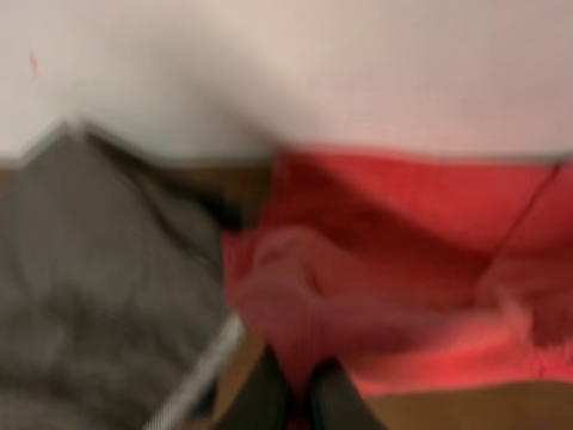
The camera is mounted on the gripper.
camera range to pixel (220, 272) (inches): 15.0
pixel (529, 404) depth beyond pixel (23, 55) (inches): 2.4
pixel (191, 145) camera depth (inches): 20.4
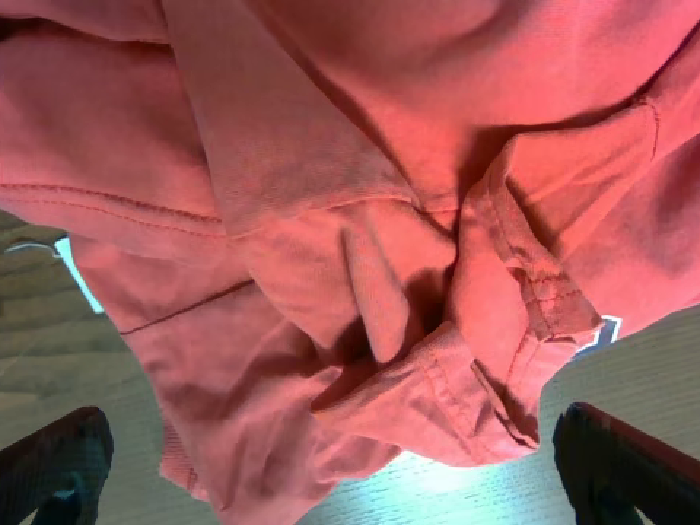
camera range to pixel (379, 306) (inches): 6.2
pixel (512, 289) depth beyond pixel (611, 441) (inches): 3.4
pixel (169, 121) camera depth (inches): 5.7
